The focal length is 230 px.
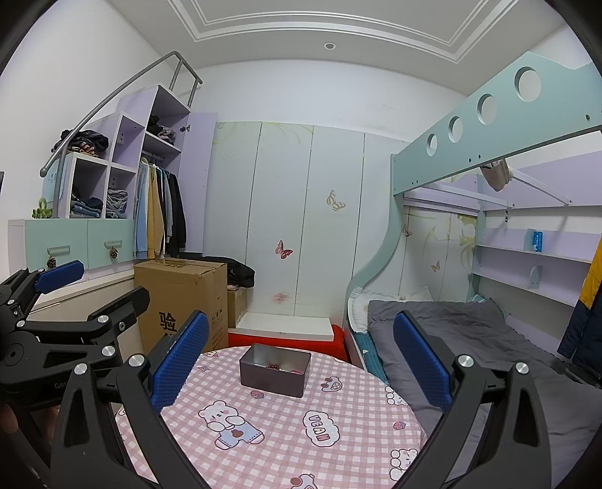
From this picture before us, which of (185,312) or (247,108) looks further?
(247,108)

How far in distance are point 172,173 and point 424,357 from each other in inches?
74.15

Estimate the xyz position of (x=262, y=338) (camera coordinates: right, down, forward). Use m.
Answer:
(-0.236, 0.583, 1.359)

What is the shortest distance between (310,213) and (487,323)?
4.846ft

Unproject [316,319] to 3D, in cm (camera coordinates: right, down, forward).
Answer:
(12.2, 54.3, 165.0)

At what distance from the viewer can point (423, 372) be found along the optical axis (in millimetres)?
74

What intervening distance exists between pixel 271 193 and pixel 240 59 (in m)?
1.370

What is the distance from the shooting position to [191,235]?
5.199 feet

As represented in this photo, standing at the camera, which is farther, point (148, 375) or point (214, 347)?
point (214, 347)

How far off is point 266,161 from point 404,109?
125.8 cm

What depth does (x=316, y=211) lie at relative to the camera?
164.0 centimetres

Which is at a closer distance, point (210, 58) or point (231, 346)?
point (231, 346)

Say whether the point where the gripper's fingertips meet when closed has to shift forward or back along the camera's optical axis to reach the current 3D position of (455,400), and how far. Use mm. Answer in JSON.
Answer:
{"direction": "back", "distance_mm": 83}

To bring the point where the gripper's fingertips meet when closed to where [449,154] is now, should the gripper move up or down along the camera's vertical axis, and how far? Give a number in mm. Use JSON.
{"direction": "up", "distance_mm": 437}

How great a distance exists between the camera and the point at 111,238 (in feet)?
2.989

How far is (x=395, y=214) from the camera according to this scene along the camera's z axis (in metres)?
1.593

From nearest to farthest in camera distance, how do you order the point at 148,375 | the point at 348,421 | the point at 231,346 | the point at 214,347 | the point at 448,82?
the point at 148,375
the point at 348,421
the point at 214,347
the point at 231,346
the point at 448,82

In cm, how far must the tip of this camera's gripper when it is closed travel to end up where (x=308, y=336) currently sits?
137.1

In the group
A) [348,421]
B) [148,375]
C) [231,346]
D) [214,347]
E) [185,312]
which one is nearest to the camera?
[148,375]

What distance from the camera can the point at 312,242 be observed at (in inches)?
65.19

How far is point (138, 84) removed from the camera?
115.4cm

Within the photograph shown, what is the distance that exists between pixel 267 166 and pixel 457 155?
1.263 m

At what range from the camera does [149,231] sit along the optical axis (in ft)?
3.780

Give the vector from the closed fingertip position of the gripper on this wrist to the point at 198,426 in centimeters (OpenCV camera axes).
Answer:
(-18.0, 28.3, 15.9)

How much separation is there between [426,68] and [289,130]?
56.05 inches

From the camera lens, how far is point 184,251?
1577 millimetres

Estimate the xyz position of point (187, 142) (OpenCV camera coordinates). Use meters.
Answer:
(-0.871, -0.794, 1.524)
